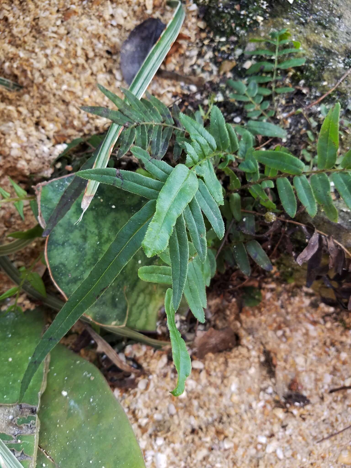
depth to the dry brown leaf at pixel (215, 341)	43.1 cm.
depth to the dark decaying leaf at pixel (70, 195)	34.5 cm.
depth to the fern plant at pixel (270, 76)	40.0 cm.
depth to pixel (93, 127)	41.9 cm.
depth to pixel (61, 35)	40.6 cm.
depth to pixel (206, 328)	44.2 cm.
